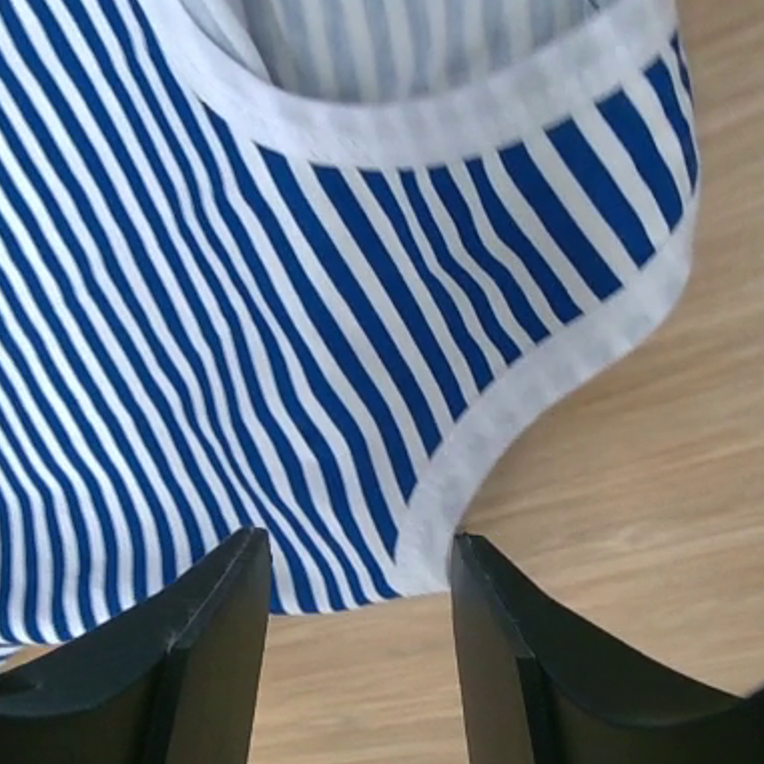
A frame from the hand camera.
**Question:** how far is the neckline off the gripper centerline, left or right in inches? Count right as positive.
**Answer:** 1.1

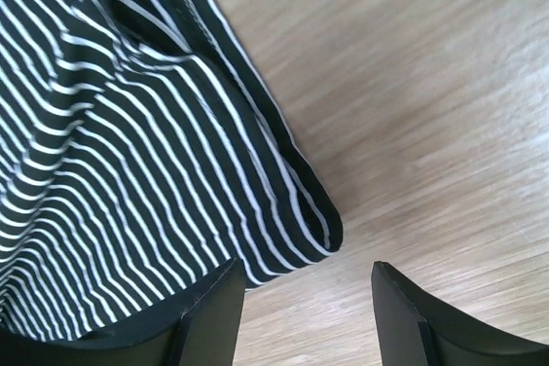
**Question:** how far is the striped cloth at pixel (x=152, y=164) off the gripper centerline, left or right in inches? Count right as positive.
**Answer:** -2.9

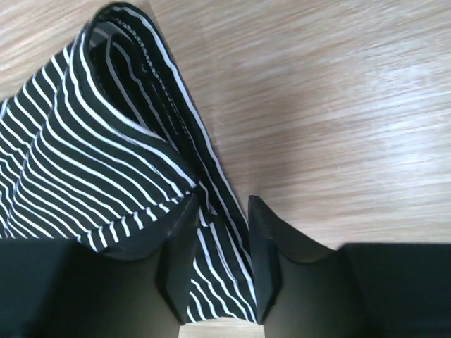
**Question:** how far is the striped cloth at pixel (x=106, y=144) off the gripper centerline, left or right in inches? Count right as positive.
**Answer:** -2.1

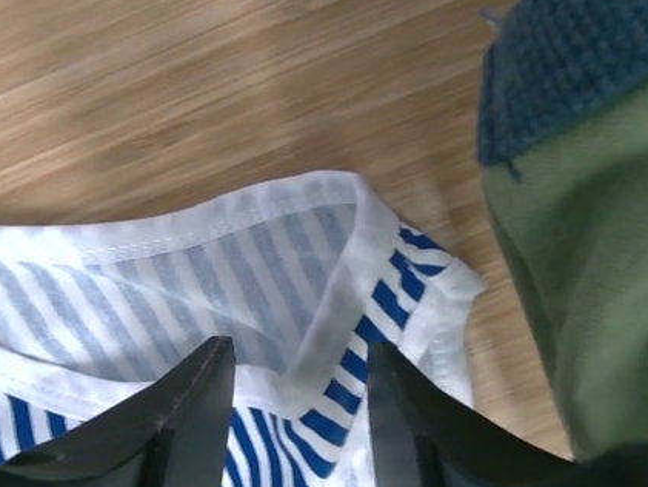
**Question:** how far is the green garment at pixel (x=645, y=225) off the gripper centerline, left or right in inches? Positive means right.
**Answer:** 1.5

